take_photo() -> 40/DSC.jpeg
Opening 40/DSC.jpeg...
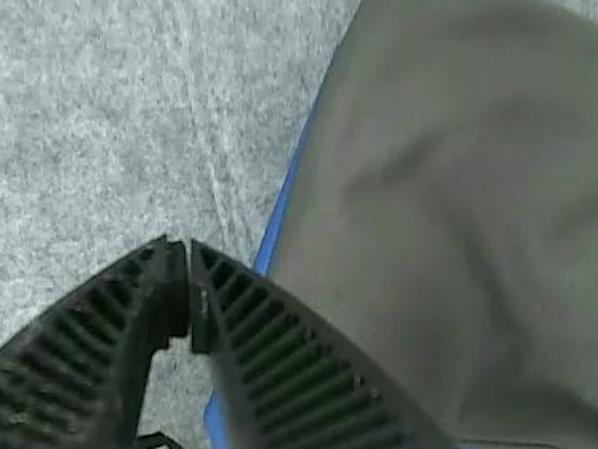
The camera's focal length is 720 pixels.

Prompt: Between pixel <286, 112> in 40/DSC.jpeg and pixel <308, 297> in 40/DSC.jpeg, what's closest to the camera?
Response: Pixel <308, 297> in 40/DSC.jpeg

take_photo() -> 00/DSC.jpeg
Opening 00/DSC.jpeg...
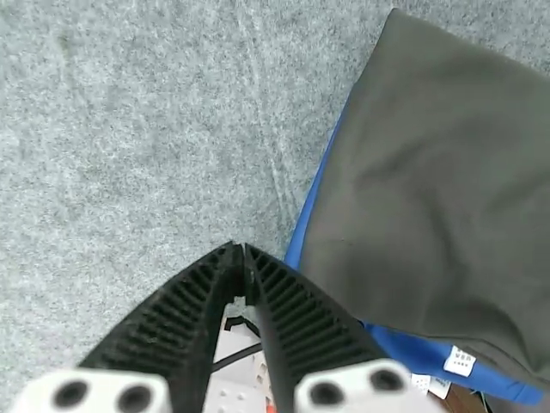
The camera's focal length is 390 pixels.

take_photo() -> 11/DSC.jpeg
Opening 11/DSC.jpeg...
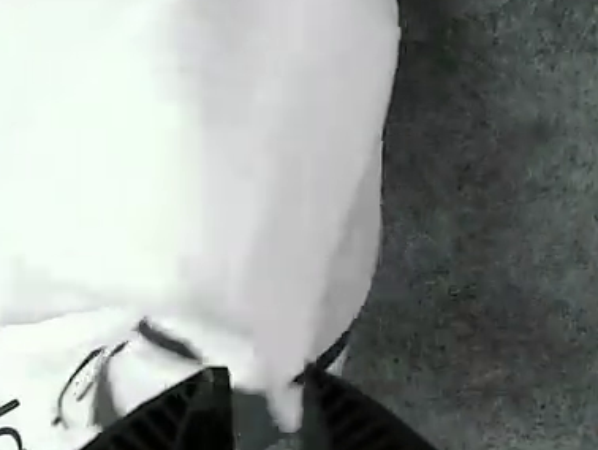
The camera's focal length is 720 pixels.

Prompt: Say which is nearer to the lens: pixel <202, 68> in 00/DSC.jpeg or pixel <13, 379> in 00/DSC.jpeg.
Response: Pixel <202, 68> in 00/DSC.jpeg

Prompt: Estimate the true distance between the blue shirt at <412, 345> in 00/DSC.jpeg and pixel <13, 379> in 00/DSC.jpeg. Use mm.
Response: 268 mm

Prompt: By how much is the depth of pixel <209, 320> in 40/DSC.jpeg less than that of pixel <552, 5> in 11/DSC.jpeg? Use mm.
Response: 106 mm

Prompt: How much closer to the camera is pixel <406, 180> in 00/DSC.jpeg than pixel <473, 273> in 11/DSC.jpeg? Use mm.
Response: 54 mm

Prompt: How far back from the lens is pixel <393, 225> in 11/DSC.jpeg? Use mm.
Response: 240 mm

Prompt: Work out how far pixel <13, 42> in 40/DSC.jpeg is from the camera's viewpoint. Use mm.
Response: 245 mm

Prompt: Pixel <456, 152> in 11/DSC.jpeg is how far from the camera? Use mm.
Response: 235 mm

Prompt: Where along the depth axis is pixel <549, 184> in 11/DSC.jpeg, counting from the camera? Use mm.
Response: 239 mm

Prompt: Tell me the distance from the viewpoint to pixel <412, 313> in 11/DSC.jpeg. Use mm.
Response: 247 mm

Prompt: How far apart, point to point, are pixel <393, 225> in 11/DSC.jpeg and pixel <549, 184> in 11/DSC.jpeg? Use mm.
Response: 51 mm

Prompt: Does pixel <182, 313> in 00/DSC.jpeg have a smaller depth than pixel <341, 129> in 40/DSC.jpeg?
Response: Yes

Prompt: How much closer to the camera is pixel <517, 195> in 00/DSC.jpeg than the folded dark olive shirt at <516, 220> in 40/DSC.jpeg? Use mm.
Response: 42 mm

